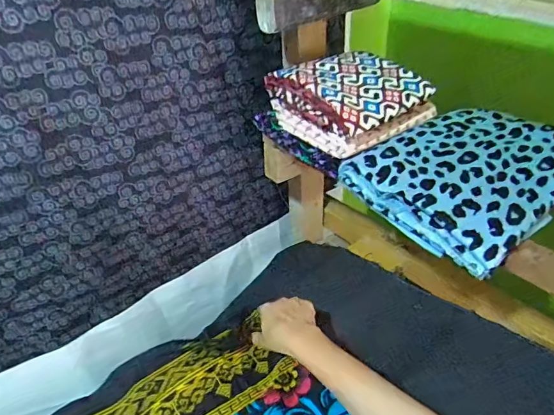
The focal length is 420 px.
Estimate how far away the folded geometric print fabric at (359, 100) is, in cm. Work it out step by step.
Edge pixels: (280, 126), (430, 82)
Actual size ≈ 21.2 cm
Size in the image = √((430 - 280)² + (126 - 82)²) = 156 px
Depth = focal length × actual size / size in the image = 420 × 21.2 / 156 = 57.1 cm
